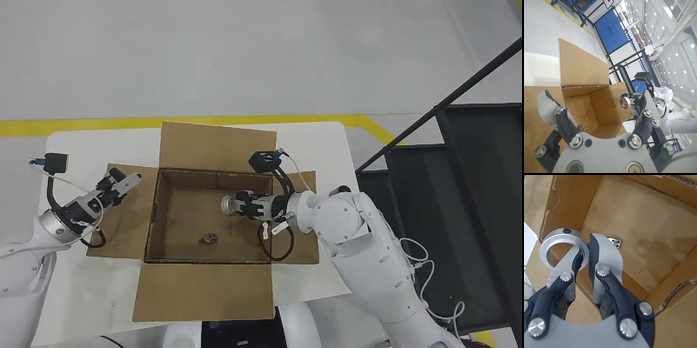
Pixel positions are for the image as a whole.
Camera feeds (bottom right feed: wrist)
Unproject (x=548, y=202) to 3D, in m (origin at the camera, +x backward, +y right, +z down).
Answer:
(-0.246, -0.146, -0.137)

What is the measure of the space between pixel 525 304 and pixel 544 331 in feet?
0.079

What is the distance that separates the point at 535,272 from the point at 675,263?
1.161 ft

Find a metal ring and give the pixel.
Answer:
[557, 235]

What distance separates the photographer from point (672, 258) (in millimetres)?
297

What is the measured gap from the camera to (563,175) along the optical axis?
0.750ft

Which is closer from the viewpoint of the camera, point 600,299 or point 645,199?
point 600,299

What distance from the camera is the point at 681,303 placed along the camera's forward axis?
0.527 feet

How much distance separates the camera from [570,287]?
82mm

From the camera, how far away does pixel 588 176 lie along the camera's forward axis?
0.282 meters

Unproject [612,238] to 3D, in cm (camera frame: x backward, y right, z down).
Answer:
(-35.7, 0.5, -6.9)

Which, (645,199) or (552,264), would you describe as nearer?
(552,264)

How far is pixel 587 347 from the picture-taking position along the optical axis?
2.23 inches

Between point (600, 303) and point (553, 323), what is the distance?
37 millimetres

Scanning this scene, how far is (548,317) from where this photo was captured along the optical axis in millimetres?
62

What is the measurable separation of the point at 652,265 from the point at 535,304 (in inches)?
11.66

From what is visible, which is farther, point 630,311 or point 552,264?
point 552,264

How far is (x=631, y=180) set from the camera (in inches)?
11.19
